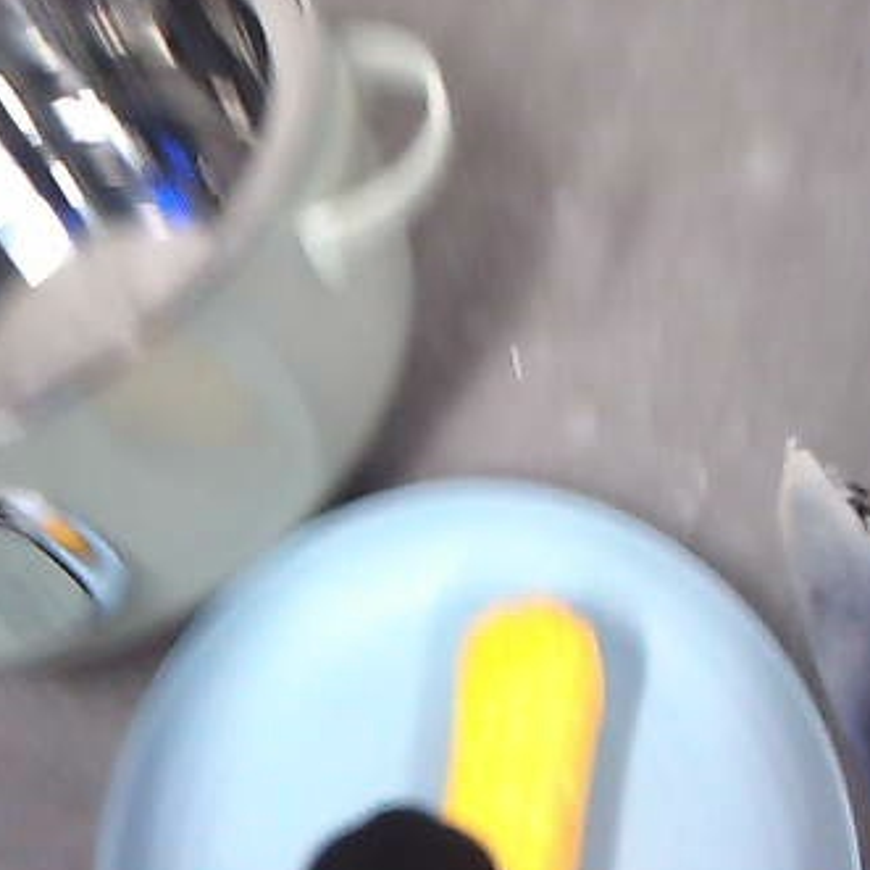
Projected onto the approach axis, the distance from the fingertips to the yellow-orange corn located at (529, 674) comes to 14 cm.
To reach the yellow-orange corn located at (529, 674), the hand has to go right.
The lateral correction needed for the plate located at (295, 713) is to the left.
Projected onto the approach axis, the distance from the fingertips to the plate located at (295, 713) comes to 17 cm.
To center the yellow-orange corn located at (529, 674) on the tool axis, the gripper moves 4 cm to the right and 14 cm down.
